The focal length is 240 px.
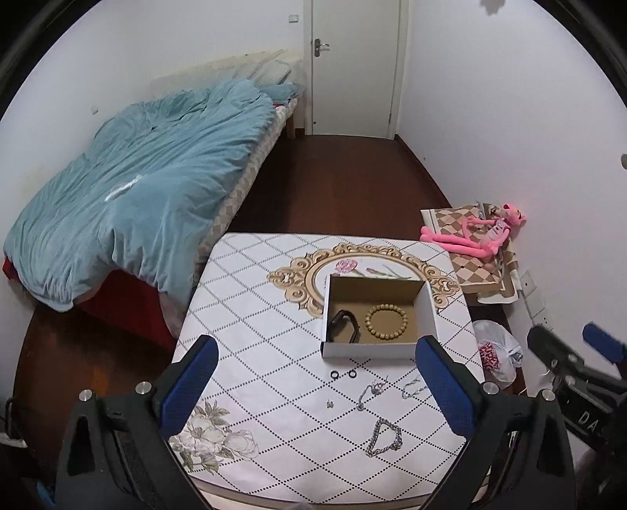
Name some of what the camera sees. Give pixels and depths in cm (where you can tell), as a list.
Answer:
- black band [344, 326]
- table [251, 298]: 45.3 cm
- blue duvet [129, 204]: 38.7 cm

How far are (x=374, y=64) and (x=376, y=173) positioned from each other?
3.861 ft

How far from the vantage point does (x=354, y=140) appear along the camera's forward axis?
2.164m

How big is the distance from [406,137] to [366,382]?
2.246 metres

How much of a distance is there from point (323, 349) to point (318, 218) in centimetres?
104.8

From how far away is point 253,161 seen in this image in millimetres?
873

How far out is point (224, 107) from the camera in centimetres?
106.3

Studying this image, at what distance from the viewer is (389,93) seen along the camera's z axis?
1.823 metres

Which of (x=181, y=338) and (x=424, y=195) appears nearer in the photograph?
(x=181, y=338)

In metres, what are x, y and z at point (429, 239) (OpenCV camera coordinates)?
(0.451, -0.108, 0.873)

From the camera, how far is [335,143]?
2087 mm

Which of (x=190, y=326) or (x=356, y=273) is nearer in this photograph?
(x=190, y=326)

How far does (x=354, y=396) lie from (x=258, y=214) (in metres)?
1.188

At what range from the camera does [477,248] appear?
843mm

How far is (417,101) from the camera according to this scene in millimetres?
1526

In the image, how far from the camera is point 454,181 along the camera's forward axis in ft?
4.046

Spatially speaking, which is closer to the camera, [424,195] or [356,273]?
[356,273]

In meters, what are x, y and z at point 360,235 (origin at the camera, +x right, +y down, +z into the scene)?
(0.237, -0.159, 1.235)
